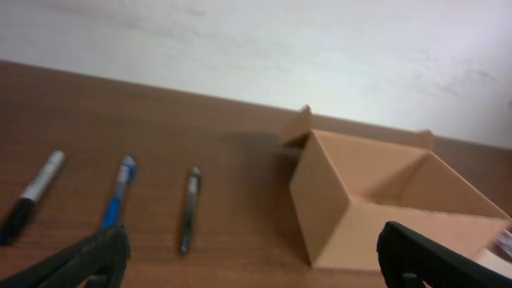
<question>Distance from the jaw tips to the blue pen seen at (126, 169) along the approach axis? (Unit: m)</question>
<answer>About 0.215 m.</answer>
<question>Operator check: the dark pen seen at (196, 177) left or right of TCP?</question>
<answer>I'm going with left.</answer>
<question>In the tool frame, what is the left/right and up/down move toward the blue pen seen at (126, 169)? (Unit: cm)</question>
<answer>Move the gripper 16.8 cm to the left and 10.4 cm down.</answer>
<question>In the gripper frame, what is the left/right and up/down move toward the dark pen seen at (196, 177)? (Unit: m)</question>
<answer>In the gripper's own frame, pointing the fingers straight at the dark pen seen at (196, 177) calls for a shift of 0.083 m to the left and 0.126 m down.</answer>
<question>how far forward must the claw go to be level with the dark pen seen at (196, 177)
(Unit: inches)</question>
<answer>That'd be 9.1 in.</answer>
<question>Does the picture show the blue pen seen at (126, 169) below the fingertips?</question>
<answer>No.</answer>
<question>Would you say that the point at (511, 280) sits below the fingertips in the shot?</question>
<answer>Yes.</answer>
